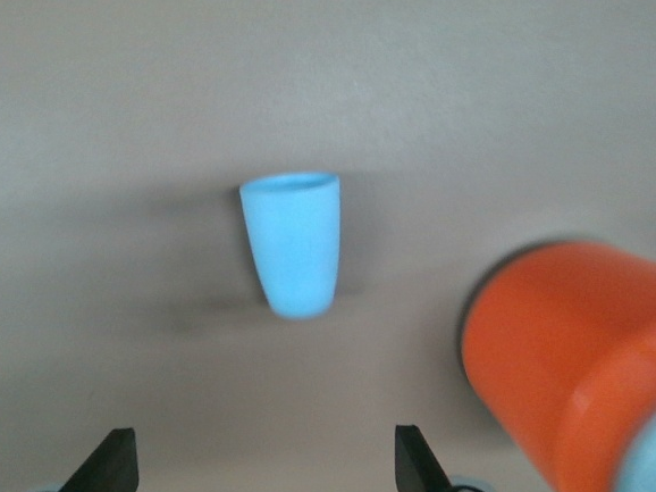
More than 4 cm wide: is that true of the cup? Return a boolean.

True

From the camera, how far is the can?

About 26.8 cm from the camera.

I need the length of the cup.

Looks like 12.2 cm.

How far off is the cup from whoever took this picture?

Depth: 32.9 cm.

